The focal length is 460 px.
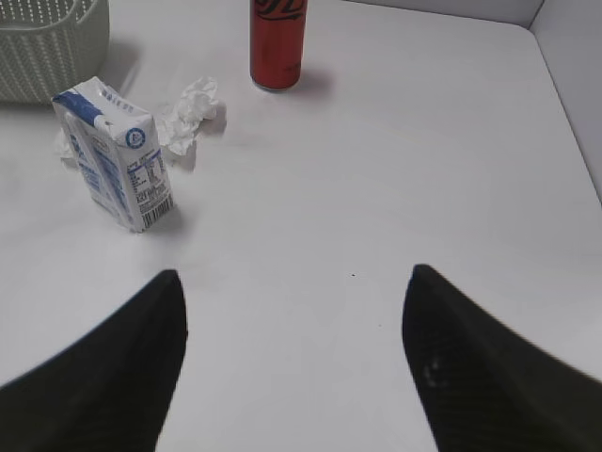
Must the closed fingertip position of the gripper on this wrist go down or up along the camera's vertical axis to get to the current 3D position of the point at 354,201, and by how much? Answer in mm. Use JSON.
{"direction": "up", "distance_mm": 31}

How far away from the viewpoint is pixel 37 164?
0.40 metres

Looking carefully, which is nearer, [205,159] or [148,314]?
[148,314]

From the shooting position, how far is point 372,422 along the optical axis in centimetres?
29.4

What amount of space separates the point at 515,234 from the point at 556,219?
0.145ft

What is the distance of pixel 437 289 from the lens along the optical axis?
104mm

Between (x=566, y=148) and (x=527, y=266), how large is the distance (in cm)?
16.2

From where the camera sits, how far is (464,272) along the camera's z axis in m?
0.37

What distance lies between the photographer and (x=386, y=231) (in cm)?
38.6

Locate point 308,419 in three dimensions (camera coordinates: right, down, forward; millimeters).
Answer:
(4, 132, 291)

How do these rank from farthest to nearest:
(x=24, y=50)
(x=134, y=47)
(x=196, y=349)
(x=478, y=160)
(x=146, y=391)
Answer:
(x=134, y=47), (x=478, y=160), (x=24, y=50), (x=196, y=349), (x=146, y=391)

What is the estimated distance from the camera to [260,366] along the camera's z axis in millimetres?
310

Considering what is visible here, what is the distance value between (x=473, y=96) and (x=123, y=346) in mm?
496

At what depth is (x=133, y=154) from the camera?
1.011 feet

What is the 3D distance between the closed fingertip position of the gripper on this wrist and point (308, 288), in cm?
22.9

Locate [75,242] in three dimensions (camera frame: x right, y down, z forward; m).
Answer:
(-0.175, 0.026, 0.357)

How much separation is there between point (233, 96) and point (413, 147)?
188 mm

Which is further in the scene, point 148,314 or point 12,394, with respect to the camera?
point 148,314

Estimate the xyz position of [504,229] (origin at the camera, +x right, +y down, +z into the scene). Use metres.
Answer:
(0.172, 0.017, 0.397)

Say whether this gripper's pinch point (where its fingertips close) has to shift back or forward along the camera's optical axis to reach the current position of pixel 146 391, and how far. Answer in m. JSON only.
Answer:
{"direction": "back", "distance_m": 0.029}

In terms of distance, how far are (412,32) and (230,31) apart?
0.724ft

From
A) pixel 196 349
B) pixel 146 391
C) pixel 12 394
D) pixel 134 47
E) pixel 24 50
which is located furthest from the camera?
pixel 134 47

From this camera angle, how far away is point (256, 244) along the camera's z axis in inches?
14.49

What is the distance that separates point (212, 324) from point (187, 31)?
1.185ft

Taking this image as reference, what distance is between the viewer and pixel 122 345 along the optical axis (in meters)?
0.08

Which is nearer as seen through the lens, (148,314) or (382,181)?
(148,314)

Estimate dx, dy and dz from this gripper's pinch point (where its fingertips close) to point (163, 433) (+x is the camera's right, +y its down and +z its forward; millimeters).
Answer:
(-83, 110, 159)
